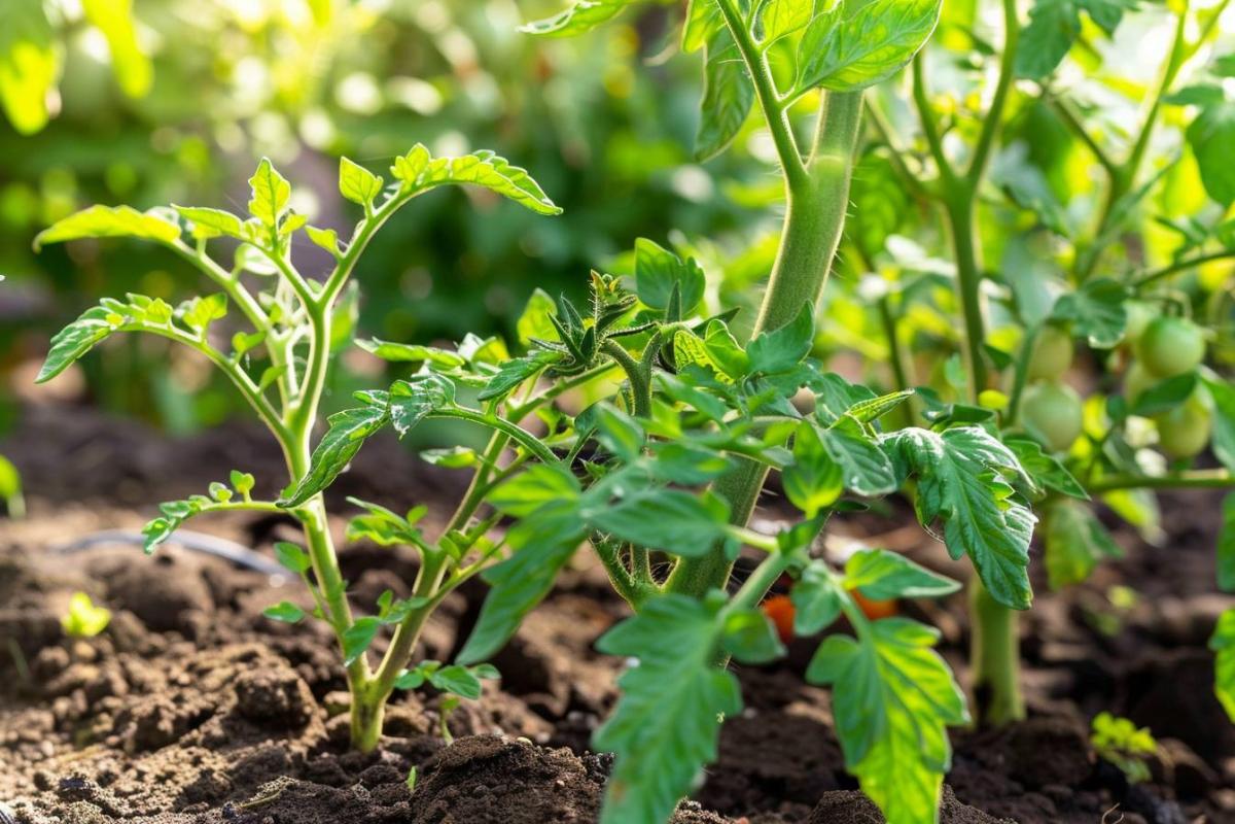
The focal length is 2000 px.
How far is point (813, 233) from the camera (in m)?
0.896
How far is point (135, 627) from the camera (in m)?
1.127
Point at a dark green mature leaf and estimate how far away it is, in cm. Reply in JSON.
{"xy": [971, 503], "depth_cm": 80.6}
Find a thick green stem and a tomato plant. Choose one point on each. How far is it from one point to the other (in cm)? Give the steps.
Thick green stem: at (788, 297), depth ≈ 89.5 cm
Tomato plant: at (297, 391), depth ≈ 95.9 cm
Gap in the image plane ≈ 23.4 cm
Depth gap = 95.9 - 89.5 = 6.4 cm
Straight-line distance = √(gap in the image plane² + depth gap²) = √(23.4² + 6.4²) = 24.3 cm
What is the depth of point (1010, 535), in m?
0.812
